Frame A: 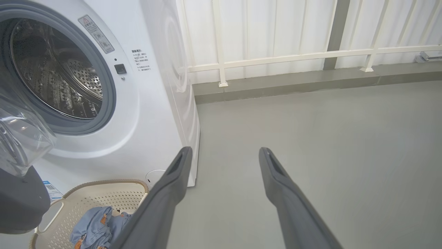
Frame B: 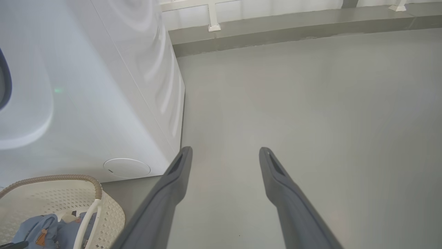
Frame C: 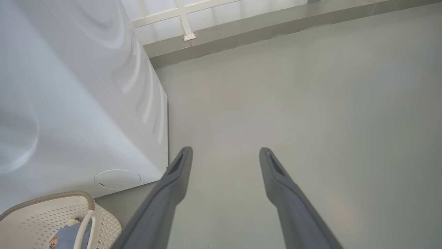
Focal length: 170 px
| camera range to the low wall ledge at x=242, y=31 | 93.8 centimeters |
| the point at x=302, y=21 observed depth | 90.1 centimeters |
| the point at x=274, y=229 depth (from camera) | 35.5 centimeters |
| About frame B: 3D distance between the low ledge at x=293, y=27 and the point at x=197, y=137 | 75.5 centimeters |
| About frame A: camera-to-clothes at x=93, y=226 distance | 41.8 centimeters |
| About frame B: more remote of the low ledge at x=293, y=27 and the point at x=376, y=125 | the low ledge at x=293, y=27 |
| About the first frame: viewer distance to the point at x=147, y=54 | 35.5 centimeters |
